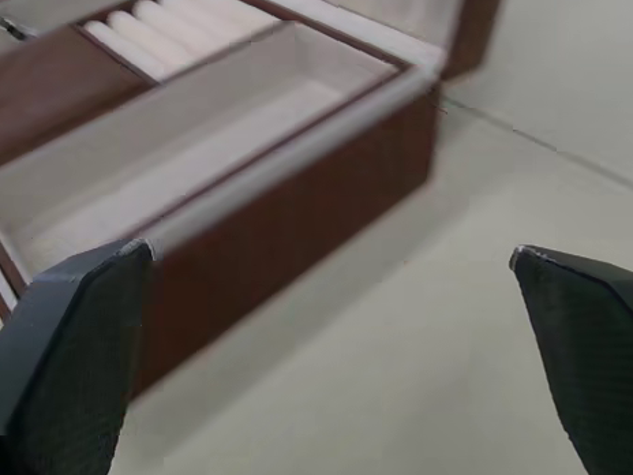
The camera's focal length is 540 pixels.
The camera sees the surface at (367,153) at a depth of 19.6 centimeters.
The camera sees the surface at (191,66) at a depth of 21.1 centimeters.
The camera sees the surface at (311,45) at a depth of 23.3 centimeters.
